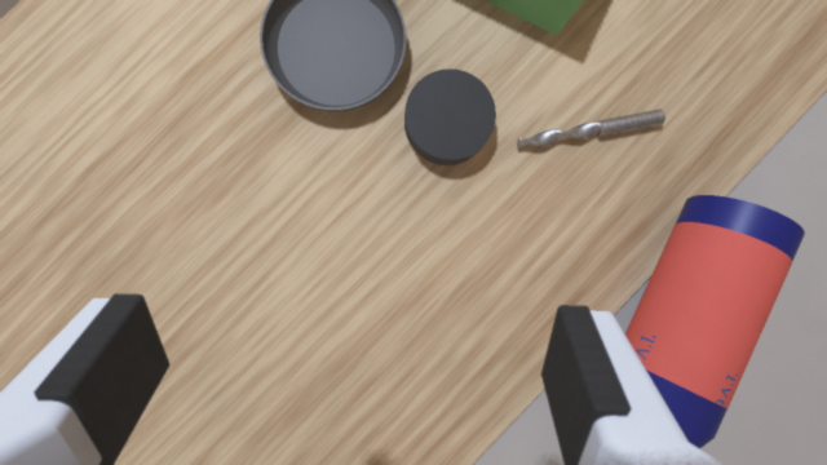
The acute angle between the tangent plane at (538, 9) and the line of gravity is 0 degrees.
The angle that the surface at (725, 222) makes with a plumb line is 47 degrees.
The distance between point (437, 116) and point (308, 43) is 0.083 metres.
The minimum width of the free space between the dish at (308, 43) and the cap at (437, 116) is 0.011 metres.
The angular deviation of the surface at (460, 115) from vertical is 90 degrees.
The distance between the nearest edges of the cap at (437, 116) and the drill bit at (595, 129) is 0.016 metres.
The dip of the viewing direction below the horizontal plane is 87 degrees.
